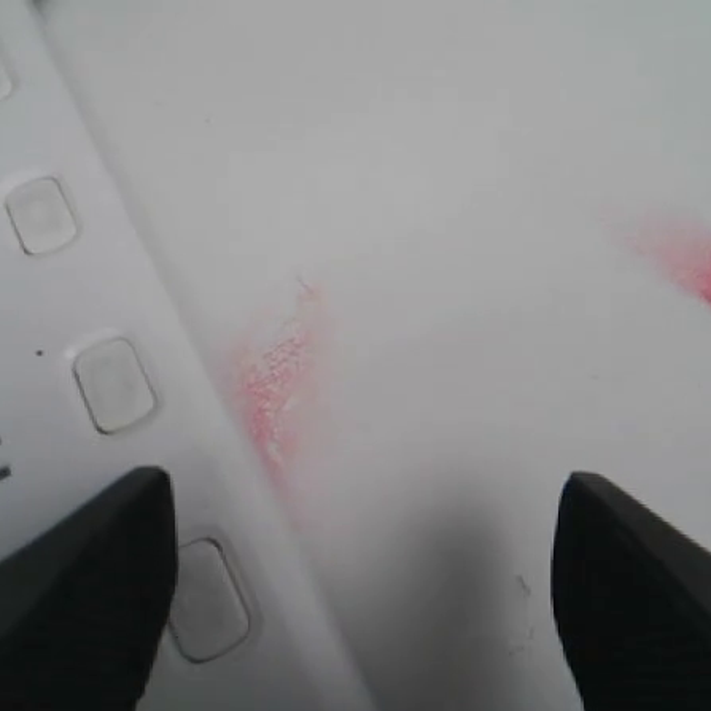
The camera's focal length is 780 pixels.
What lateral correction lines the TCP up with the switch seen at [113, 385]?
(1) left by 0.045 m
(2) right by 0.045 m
(1)
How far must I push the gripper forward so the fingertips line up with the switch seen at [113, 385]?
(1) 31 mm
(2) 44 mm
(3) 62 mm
(1)
